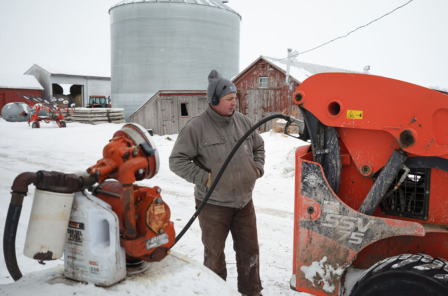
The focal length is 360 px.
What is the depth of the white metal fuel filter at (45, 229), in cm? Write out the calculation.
Edges: (54, 192), (41, 260)
Actual size: about 32.7 cm
Size in pixels = sqrt((54 - 41)^2 + (260 - 192)^2) = 69 px
Depth = focal length * actual size / size in pixels = 360 * 32.7 / 69 = 170.6 cm
